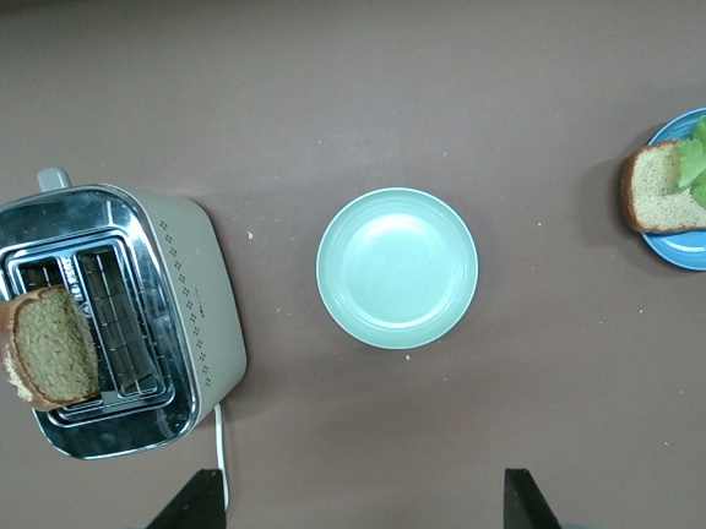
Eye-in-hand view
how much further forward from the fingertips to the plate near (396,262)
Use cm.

About 44 cm

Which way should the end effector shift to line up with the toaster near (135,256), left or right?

Left

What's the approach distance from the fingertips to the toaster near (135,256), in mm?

About 261 mm

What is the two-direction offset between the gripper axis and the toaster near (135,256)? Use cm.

Left 22 cm, up 8 cm

